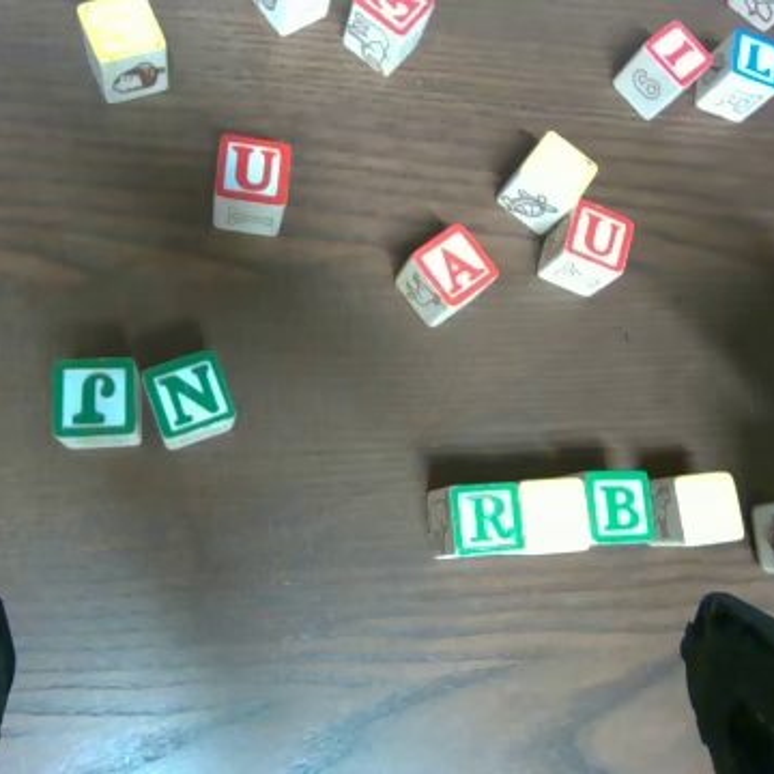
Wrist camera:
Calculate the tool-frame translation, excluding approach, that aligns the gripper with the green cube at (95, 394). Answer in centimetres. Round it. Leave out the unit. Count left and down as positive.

9, 4

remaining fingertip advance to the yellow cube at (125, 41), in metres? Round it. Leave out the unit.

0.26

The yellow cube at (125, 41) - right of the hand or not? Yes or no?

no

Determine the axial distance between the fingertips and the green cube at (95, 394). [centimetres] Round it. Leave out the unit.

16

